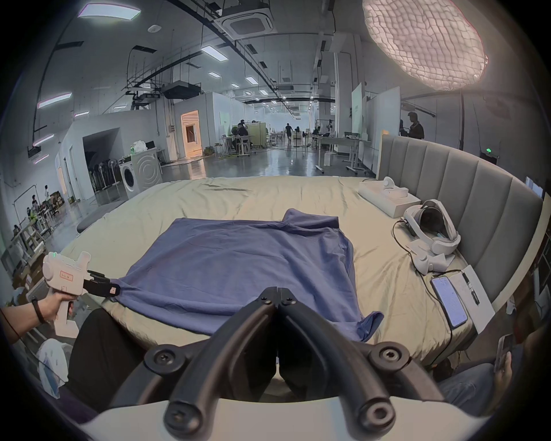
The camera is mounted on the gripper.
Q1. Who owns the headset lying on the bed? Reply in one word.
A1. Unknown

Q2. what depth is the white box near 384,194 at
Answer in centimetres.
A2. About 65 cm

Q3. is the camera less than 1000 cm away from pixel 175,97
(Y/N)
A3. Y

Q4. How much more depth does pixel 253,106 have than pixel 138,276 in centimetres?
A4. About 586 cm

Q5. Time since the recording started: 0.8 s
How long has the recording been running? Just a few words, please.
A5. 0.8 seconds

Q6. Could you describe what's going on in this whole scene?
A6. A blue cloth is spread out on a bed with a pale yellow-green sheet and a grey padded headboard, while a hand at the left holds a white gripper device at the cloth's corner. A headset, a phone and some white items lie on the right side of the bed. Behind it is a large, open indoor space with ceiling lights, a washing machine and people in the distance.

